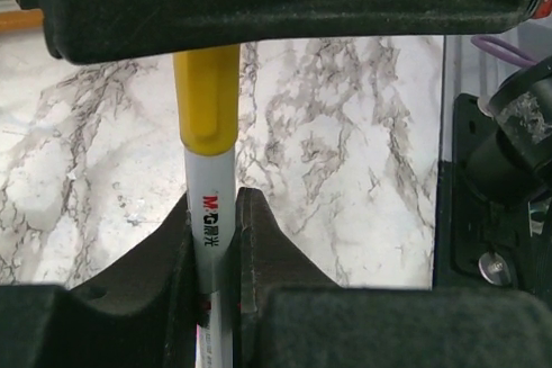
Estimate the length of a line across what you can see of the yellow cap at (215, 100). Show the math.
Real span ≈ 1.1 cm
Endpoints: (178, 100), (237, 100)
Span in the image = 237 − 178 = 59 px
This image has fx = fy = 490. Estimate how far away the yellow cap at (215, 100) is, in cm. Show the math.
Depth = focal length × real span ÷ span in the image = 490 × 1.1 ÷ 59 = 9.1 cm
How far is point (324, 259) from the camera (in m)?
0.396
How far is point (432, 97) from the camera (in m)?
0.514
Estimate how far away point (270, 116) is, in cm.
46.5
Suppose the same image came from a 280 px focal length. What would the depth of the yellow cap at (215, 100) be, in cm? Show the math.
Depth = focal length × real span ÷ span in the image = 280 × 1.1 ÷ 59 = 5.2 cm
